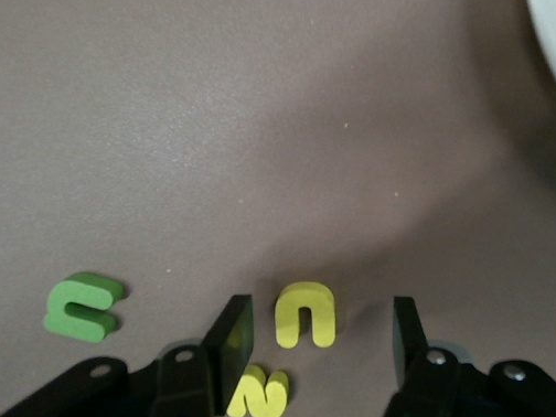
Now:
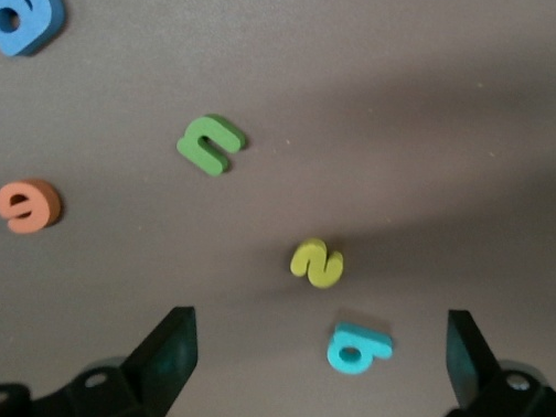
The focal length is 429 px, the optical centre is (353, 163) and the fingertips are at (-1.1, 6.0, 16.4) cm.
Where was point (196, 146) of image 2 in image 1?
[66, 317]
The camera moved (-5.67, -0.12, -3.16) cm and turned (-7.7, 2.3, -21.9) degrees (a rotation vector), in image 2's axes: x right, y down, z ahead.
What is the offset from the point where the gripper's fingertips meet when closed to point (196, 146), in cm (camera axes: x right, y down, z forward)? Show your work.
Match in image 1: (66, 317)
Lens distortion: small
Without the rotation = (66, 317) rotated by (7.7, -2.3, 21.9) degrees = (21, 139)
Disparity in x = 21 - 196 = -175 px
Pixels from centre = 21 - 353 = -332 px
Depth = (focal length * move right - pixels from centre * move ahead) / disparity = (429 * (-5.67) - (-332) * (-3.16)) / (-175) = (-2432.43 - 1049.12) / (-175) = -3481.55 / (-175) = 19.9 cm
Right of the camera = (x - centre x) * depth / focal length = (196 - 353) * 19.9 / 429 = -7.3 cm
Down from the camera = (y - centre y) * depth / focal length = (146 - 163) * 19.9 / 429 = -0.8 cm
Offset = (right, down, depth) - fingertips = (-7.3, -0.8, 19.9) - (-1.1, 6.0, 16.4) = (-6.2, -6.8, 3.5) cm
Between the fingers? no
